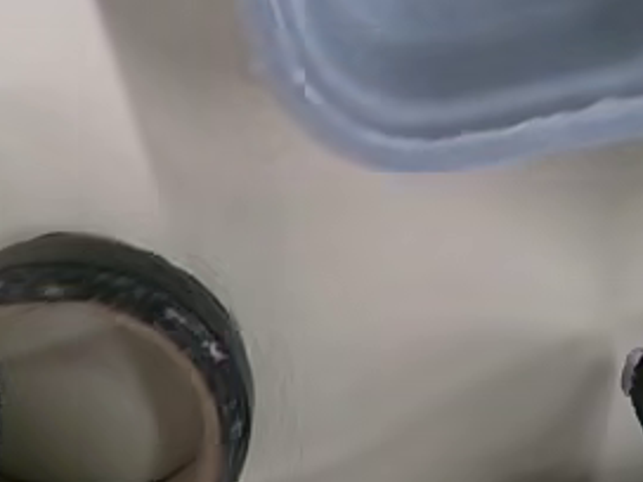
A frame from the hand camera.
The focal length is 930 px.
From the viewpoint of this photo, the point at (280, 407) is 110 millimeters away.
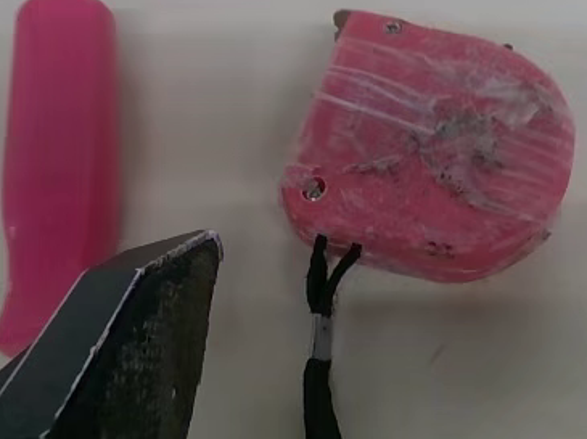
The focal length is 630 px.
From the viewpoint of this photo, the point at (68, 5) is 158 millimeters away.
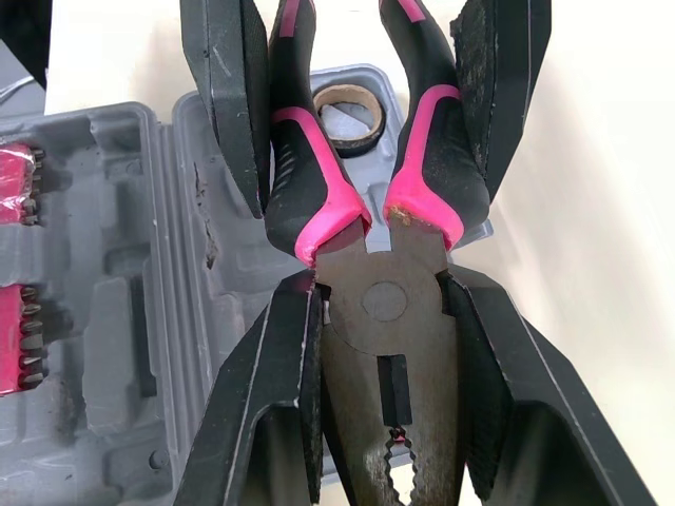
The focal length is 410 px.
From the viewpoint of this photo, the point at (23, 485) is 157 millimeters away.
